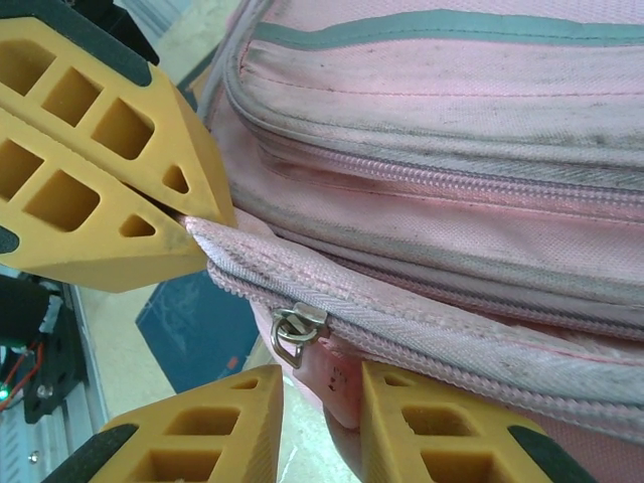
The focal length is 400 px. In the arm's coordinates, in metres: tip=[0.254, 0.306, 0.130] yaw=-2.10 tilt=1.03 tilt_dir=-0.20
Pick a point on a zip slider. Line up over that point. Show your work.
Zip slider: at (297, 330)
Spot straight below the gripper: (322, 382)
Error right in the image ≈ 0.003 m
Error up in the image ≈ 0.009 m
Image right, in the arm's axes = (cos(yaw), sin(yaw)) = (cos(-2.10), sin(-2.10)) = (-0.505, -0.863)
Image up, in the arm's axes = (-sin(yaw), cos(yaw)) = (0.863, -0.505)
Move = error right * image right + error up * image up = 0.003 * (-0.505, -0.863) + 0.009 * (0.863, -0.505) = (0.006, -0.007) m
Goal = tip + move = (0.254, 0.306) + (0.006, -0.007) = (0.260, 0.299) m
Length of the move = sqrt(0.006^2 + (-0.007)^2) = 0.009 m
Lined up already (within 0.02 m)? 0.009 < 0.02, so yes
